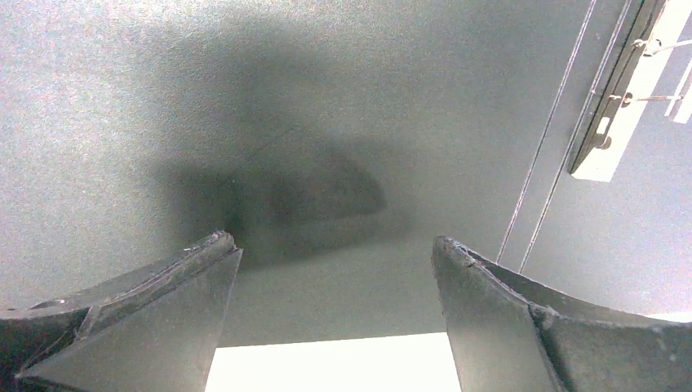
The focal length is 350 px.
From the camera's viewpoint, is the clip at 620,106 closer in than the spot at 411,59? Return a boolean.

False

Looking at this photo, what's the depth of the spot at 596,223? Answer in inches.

8.4 in

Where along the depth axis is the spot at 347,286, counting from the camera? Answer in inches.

7.2 in

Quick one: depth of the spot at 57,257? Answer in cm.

14.0 cm

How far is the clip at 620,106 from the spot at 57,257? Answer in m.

0.271 m

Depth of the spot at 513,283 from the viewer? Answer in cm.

9.0 cm

